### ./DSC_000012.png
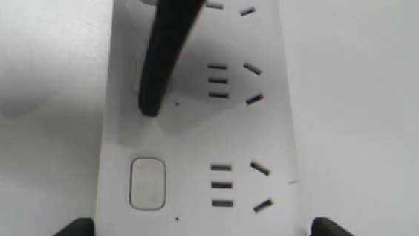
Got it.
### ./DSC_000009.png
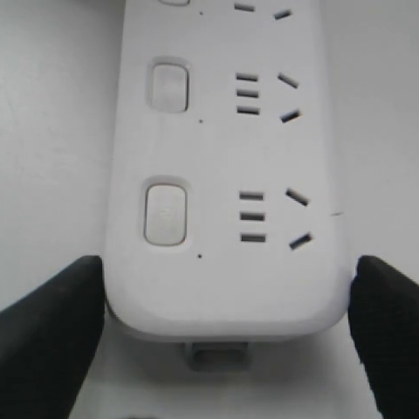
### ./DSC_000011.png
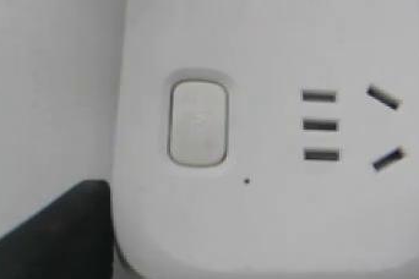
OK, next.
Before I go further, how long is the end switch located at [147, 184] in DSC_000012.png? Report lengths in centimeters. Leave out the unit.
1.7

